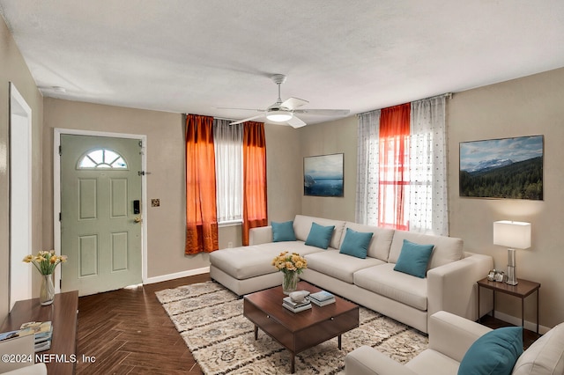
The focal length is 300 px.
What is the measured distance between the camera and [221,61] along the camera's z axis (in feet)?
8.85

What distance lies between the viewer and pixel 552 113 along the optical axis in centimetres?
293

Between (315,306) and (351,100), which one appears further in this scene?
(351,100)

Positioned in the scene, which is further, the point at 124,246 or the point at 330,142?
the point at 330,142

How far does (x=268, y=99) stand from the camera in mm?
4016

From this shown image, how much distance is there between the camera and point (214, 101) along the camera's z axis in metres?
4.09

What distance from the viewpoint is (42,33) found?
7.17 feet

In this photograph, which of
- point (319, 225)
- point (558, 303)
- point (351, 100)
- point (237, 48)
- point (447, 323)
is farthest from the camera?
point (319, 225)

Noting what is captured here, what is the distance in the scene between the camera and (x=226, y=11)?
190cm

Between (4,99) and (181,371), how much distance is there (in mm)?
2351

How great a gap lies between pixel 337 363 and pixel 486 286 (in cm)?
174

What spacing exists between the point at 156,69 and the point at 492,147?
367cm

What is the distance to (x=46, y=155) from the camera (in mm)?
3799

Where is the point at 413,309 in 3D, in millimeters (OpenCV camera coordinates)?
(1302, 1206, 2955)

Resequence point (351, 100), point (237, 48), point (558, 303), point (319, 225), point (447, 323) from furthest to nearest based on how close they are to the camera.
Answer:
point (319, 225) → point (351, 100) → point (558, 303) → point (237, 48) → point (447, 323)

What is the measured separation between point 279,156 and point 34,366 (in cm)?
490

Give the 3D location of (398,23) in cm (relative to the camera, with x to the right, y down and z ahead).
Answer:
(80, -113, 205)

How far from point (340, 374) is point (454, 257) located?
183 cm

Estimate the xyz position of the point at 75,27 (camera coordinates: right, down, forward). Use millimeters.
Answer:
(-1450, -1122, 2098)

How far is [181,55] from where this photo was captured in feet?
8.38

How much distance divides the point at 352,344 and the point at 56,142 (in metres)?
4.24

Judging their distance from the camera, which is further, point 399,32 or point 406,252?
point 406,252

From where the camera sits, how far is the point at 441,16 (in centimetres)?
196
